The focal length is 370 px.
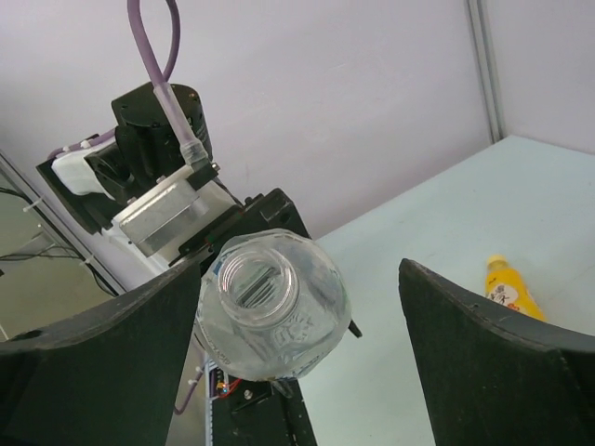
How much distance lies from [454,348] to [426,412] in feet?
1.406

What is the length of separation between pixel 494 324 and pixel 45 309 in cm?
98.5

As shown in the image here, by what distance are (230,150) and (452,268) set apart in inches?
20.57

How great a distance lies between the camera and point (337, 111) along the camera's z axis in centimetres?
83.6

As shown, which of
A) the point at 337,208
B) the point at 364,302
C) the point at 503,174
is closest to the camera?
the point at 364,302

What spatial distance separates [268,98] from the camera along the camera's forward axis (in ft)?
2.591

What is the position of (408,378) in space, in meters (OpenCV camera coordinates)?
(0.148, 0.213, 0.501)

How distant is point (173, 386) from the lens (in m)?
0.118

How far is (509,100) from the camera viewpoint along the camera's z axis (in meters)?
0.861

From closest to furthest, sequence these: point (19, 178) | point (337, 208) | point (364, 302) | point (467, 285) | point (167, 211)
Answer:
point (167, 211)
point (467, 285)
point (364, 302)
point (19, 178)
point (337, 208)

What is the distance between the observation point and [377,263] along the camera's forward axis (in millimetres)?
726

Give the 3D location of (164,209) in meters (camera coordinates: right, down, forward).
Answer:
(-0.075, -0.009, 0.197)

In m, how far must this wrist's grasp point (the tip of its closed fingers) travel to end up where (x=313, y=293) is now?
0.022

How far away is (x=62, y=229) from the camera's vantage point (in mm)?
762

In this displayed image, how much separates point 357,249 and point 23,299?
741mm

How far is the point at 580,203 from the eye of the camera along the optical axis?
2.055 feet

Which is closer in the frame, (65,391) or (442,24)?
(65,391)

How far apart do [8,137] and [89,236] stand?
0.239m

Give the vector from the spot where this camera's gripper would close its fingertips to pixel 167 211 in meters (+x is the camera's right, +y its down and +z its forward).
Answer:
(-0.072, -0.024, 0.049)

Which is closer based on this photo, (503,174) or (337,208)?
(503,174)

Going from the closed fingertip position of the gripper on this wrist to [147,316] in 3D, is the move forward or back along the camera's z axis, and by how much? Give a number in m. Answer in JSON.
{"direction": "back", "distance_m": 0.051}

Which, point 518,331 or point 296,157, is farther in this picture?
point 296,157

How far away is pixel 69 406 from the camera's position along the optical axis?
2.64 inches

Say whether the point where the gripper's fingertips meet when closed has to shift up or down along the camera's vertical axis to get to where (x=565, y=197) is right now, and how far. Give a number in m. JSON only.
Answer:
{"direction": "up", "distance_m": 0.067}

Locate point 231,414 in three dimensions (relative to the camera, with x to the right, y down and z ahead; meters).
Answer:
(-0.109, 0.297, 0.566)

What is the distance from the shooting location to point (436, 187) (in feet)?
2.816

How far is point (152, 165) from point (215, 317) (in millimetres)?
158
